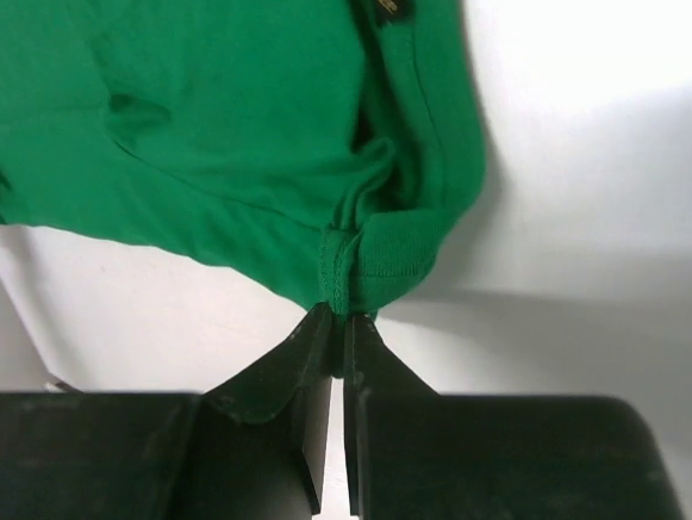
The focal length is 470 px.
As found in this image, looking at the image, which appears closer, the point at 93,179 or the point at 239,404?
the point at 239,404

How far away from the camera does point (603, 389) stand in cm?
15.0

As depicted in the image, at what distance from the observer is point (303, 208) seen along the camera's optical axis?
0.585ft

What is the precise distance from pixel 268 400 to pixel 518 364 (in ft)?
0.397

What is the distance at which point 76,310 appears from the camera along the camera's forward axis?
516mm

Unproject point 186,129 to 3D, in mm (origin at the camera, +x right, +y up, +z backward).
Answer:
(-71, 58, -210)

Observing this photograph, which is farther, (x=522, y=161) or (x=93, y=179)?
(x=93, y=179)

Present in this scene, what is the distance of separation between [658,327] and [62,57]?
31.9cm

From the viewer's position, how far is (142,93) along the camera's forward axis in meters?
0.229

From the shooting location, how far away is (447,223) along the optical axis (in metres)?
0.145

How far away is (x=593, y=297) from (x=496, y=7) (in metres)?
0.090

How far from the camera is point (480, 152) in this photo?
140 mm

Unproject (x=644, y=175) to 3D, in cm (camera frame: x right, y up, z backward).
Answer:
(7.9, 2.2, -12.0)

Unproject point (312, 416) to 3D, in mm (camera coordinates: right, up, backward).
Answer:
(-6, -30, -88)

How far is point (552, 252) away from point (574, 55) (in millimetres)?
57

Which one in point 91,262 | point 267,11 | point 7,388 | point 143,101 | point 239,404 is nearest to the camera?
point 239,404

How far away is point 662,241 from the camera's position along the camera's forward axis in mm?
123

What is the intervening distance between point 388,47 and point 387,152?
3.1 cm

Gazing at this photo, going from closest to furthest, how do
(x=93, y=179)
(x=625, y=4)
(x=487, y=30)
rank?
(x=625, y=4) < (x=487, y=30) < (x=93, y=179)

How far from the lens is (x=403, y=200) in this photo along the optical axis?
154 mm

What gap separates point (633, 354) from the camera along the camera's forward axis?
0.139 m

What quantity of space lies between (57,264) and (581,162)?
517 millimetres

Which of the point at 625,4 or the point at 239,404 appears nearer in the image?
the point at 239,404
